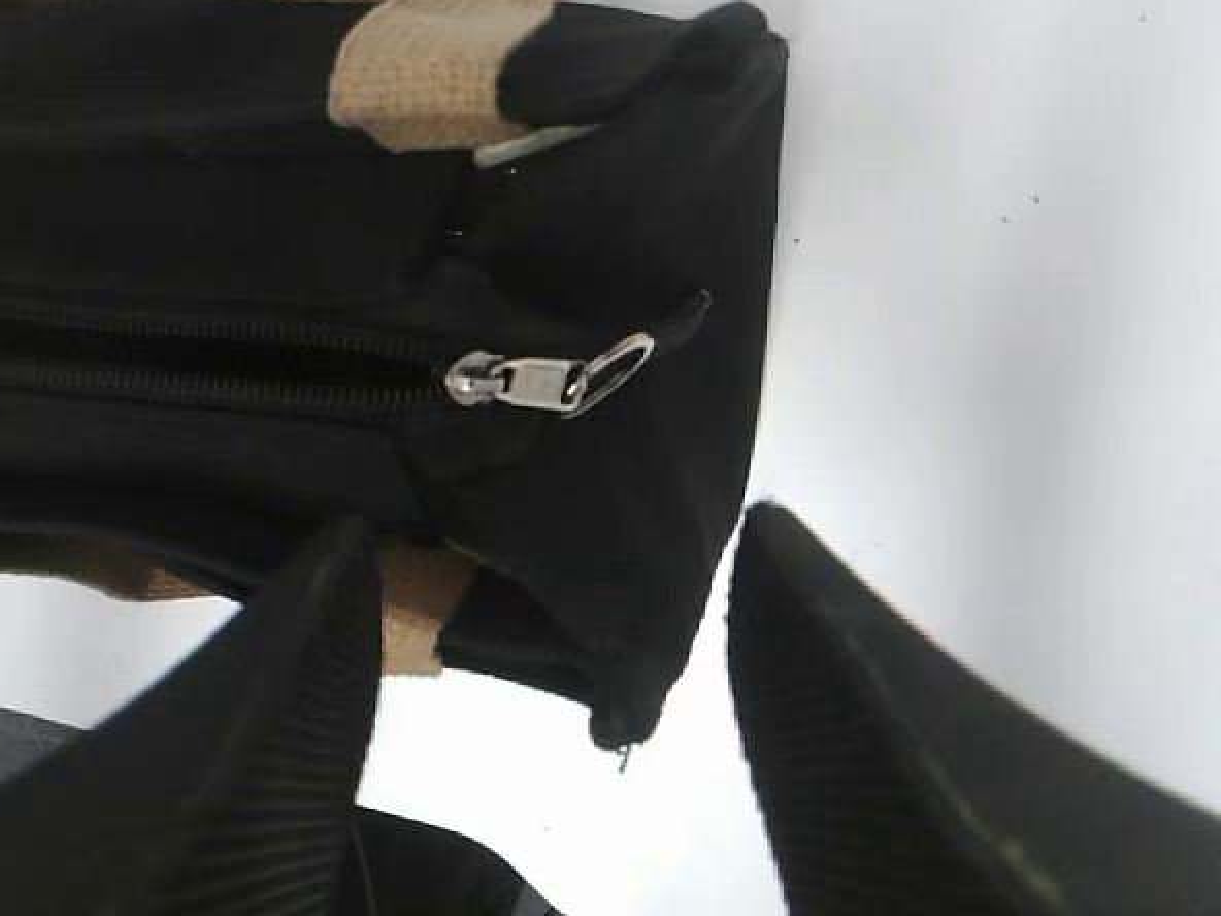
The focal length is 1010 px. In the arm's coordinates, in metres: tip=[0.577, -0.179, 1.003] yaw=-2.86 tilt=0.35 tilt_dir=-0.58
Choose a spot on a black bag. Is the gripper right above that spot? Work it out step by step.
Black bag: pixel (211, 326)
Going straight down, the gripper lands at: (642, 444)
Gap right in the picture ≈ -0.058 m
Gap up in the picture ≈ 0.028 m
Picture right, in the arm's axes = (cos(yaw), sin(yaw)) = (cos(-2.86), sin(-2.86)) = (-0.961, -0.278)
Picture up, in the arm's axes = (-sin(yaw), cos(yaw)) = (0.278, -0.961)
Move = gap right × picture right + gap up × picture up = -0.058 × (-0.961, -0.278) + 0.028 × (0.278, -0.961) = (0.064, -0.011) m
New position = tip + move = (0.577, -0.179) + (0.064, -0.011) = (0.641, -0.190) m
Length of the move = √(0.064² + (-0.011)²) = 0.065 m
Lined up (within 0.02 m)? 0.065 ≥ 0.02, so no
